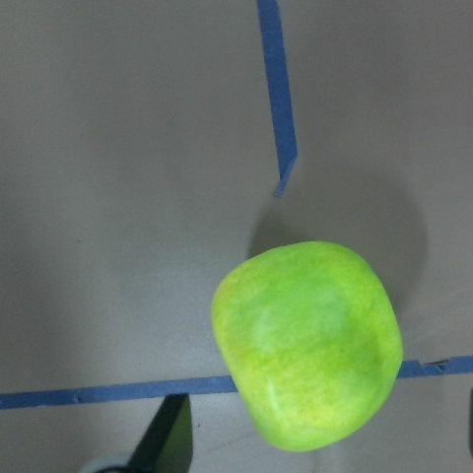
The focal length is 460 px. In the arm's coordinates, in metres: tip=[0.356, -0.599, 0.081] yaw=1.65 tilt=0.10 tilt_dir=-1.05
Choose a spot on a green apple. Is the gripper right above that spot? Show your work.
Green apple: pixel (305, 327)
Spot straight below the gripper: (327, 395)
Error right in the image ≈ -0.007 m
Error up in the image ≈ 0.023 m
Image right, in the arm's axes = (cos(yaw), sin(yaw)) = (cos(1.65), sin(1.65)) = (-0.079, 0.997)
Image up, in the arm's axes = (-sin(yaw), cos(yaw)) = (-0.997, -0.079)
Move = error right × image right + error up × image up = -0.007 × (-0.079, 0.997) + 0.023 × (-0.997, -0.079) = (-0.022, -0.009) m
Goal = tip + move = (0.356, -0.599) + (-0.022, -0.009) = (0.334, -0.608) m
Distance to move = √((-0.022)² + (-0.009)²) = 0.024 m
Lined up (within 0.02 m)? 0.024 ≥ 0.02, so no
